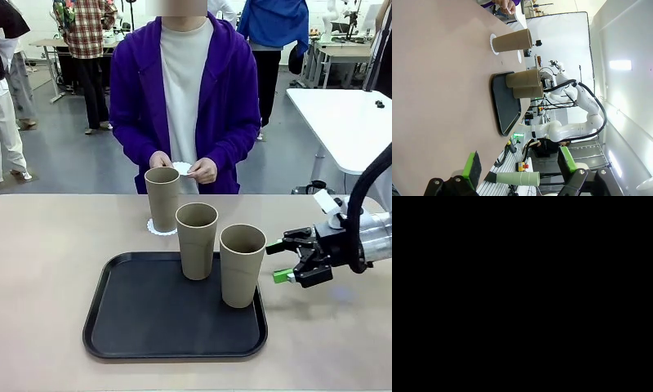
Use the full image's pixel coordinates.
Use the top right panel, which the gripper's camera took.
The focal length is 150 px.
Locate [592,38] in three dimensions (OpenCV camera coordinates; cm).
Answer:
(193.2, -164.7, 347.0)

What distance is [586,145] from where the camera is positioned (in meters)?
4.385

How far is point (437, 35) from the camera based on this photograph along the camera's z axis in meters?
0.279

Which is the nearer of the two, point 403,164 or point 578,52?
point 403,164

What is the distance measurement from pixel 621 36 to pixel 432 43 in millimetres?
3183

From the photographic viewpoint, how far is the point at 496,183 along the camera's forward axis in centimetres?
76.1

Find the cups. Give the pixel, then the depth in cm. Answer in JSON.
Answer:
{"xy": [522, 78], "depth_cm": 66.8}

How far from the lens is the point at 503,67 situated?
69.7cm

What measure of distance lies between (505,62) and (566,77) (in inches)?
19.13

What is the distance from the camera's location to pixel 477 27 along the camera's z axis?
0.463 m

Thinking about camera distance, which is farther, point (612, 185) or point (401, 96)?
point (401, 96)

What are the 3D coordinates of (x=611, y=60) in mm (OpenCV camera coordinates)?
(2155, -955, 3007)

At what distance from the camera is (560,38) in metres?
3.319

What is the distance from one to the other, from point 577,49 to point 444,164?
12.224 feet

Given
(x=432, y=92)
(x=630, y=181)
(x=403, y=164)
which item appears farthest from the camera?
(x=630, y=181)

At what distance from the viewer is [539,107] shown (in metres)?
2.734

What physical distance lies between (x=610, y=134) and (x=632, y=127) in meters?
1.189

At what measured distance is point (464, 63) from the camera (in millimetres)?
384
